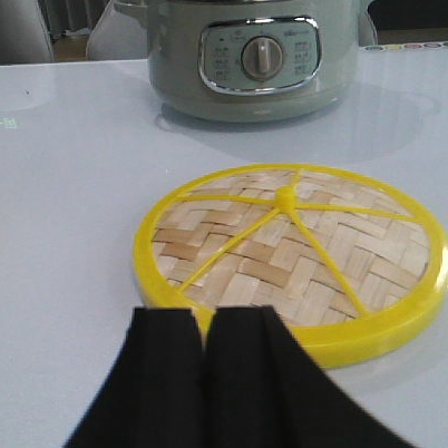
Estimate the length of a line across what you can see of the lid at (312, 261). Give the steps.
Actual span ≈ 21.2 cm
Edge pixels: (147, 215), (443, 299)
Span in the image = √((443 − 147)² + (299 − 215)²) = 308 px
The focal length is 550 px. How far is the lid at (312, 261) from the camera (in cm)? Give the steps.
Depth = focal length × actual span ÷ span in the image = 550 × 21.2 ÷ 308 = 37.9 cm
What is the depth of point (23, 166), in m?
0.56
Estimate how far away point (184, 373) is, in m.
0.09
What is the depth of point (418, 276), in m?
0.34
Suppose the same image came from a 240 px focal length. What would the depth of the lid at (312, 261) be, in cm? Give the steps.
Depth = focal length × actual span ÷ span in the image = 240 × 21.2 ÷ 308 = 16.5 cm
